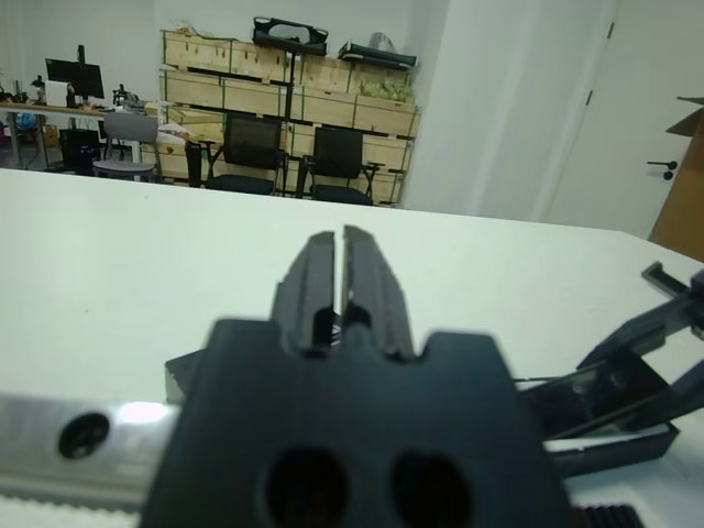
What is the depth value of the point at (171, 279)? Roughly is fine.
Approximately 12 in.
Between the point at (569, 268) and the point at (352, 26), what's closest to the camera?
The point at (569, 268) is closer to the camera.
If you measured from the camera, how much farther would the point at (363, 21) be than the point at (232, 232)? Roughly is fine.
Close to 109 in.
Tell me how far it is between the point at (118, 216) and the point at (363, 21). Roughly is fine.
Straight line: 145 in.
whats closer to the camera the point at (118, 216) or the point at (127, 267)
The point at (127, 267).
